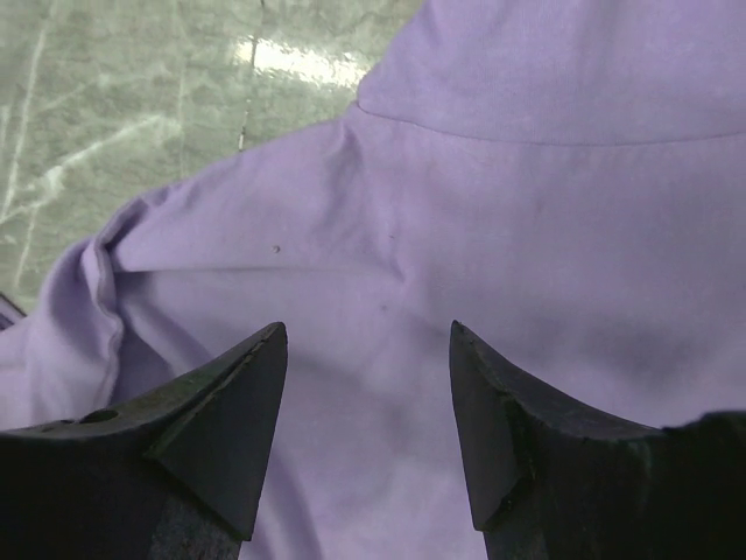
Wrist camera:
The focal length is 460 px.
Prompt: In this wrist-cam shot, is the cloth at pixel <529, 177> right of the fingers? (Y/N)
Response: Y.

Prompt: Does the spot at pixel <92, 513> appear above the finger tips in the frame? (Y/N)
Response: N.

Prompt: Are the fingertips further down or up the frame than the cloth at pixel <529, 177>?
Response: Down.

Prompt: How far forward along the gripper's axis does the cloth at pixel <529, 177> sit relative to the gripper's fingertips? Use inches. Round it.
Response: ~3 in.

